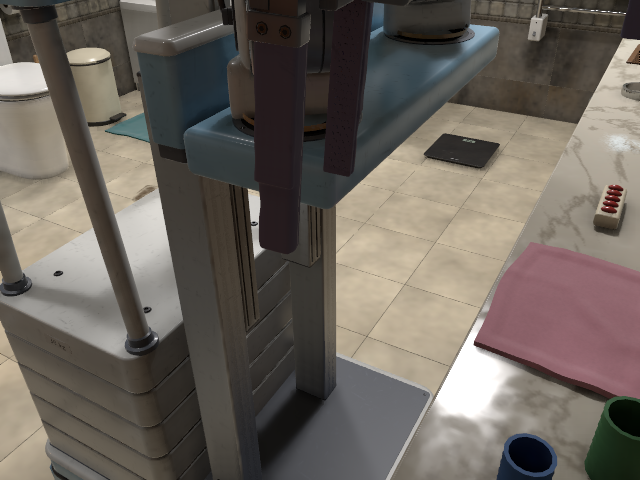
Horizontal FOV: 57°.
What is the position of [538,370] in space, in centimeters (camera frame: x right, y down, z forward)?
(19.7, 11.7, 53.2)

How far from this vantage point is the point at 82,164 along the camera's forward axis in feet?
2.457

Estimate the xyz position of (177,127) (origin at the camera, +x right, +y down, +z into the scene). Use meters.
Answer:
(-0.144, -0.114, 0.598)

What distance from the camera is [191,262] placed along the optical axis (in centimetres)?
82.6

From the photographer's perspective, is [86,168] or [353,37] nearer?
[353,37]

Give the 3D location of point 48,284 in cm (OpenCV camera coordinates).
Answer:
(-48.4, 7.9, 105.3)

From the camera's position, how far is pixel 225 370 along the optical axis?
917 millimetres

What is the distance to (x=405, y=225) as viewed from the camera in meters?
2.370

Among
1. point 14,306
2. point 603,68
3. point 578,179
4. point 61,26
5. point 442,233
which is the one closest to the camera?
point 578,179

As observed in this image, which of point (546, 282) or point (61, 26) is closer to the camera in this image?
point (546, 282)

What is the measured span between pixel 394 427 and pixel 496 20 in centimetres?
258.6

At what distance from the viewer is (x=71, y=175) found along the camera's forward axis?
2.795m

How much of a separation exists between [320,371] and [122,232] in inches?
20.05

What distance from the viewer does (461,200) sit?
2.532 meters

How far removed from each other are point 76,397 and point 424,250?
1.450 metres

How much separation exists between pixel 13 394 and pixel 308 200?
1.479 m

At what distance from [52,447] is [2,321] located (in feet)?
1.136

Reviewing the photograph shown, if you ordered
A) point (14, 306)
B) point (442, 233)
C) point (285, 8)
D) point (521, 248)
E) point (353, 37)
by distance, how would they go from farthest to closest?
point (442, 233) → point (14, 306) → point (521, 248) → point (353, 37) → point (285, 8)

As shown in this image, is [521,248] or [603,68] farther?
[603,68]

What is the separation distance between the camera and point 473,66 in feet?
2.680

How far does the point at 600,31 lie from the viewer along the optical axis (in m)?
2.945

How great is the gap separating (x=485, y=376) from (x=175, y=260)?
0.482 metres

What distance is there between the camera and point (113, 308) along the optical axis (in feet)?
3.262
